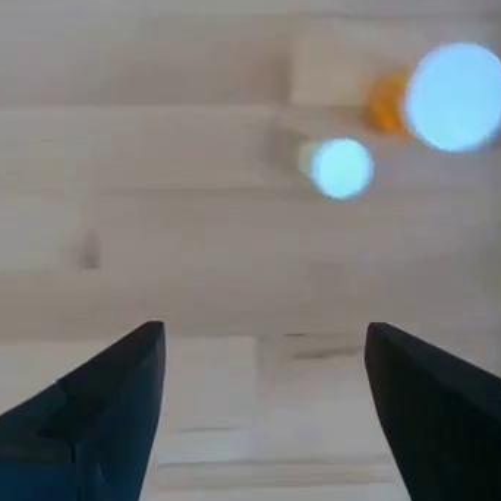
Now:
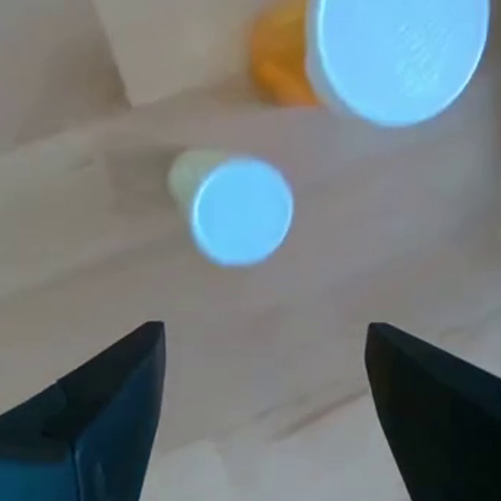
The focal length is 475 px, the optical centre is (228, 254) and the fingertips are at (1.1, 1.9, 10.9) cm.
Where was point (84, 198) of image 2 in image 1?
[240, 148]
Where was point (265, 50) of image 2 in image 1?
[378, 95]
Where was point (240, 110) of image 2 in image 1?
[355, 127]
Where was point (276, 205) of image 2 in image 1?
[362, 169]
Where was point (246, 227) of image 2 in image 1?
[343, 173]
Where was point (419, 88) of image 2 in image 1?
[458, 126]
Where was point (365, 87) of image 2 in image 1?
[431, 117]
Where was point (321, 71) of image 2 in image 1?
[408, 102]
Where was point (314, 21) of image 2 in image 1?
[413, 71]
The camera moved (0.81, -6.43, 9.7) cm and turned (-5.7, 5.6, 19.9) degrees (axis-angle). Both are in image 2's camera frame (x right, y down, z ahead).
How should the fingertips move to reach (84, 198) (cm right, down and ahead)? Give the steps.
In image 1: (240, 148)
Lens distortion: small
Corrected for the turn = (240, 148) rotated by (5.7, -5.6, -19.9) degrees = (148, 108)
Disparity in y = 108 − 198 = -90 px
Pixels from centre = 108 − 254 = -146 px
Depth = (focal length × move down − pixels from centre × move ahead) / disparity = (475 × (-6.43) − (-146) × 9.7) / (-90) = (-3054.25 − (-1416.2)) / (-90) = -1638.05 / (-90) = 18.2 cm
Right of the camera = (x − centre x) × depth / focal length = (84 − 228) × 18.2 / 475 = -5.5 cm
Down from the camera = (y − centre y) × depth / focal length = (198 − 254) × 18.2 / 475 = -2.1 cm
Offset = (right, down, depth) − fingertips = (-5.5, -2.1, 18.2) − (1.1, 1.9, 10.9) = (-6.6, -4.0, 7.3) cm
Would closing now pinch that exact spot? no
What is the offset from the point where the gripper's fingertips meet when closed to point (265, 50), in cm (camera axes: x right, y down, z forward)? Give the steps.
In image 1: (378, 95)
Lens distortion: small
Corrected for the turn = (378, 95) rotated by (5.7, -5.6, -19.9) degrees = (263, 10)
Disparity in y = 10 − 50 = -40 px
Pixels from centre = 10 − 254 = -244 px
Depth = (focal length × move down − pixels from centre × move ahead) / disparity = (475 × (-6.43) − (-244) × 9.7) / (-40) = (-3054.25 − (-2366.8)) / (-40) = -687.45 / (-40) = 17.2 cm
Right of the camera = (x − centre x) × depth / focal length = (265 − 228) × 17.2 / 475 = 1.3 cm
Down from the camera = (y − centre y) × depth / focal length = (50 − 254) × 17.2 / 475 = -7.4 cm
Offset = (right, down, depth) − fingertips = (1.3, -7.4, 17.2) − (1.1, 1.9, 10.9) = (0.2, -9.3, 6.3) cm
Would closing now pinch that exact spot? no
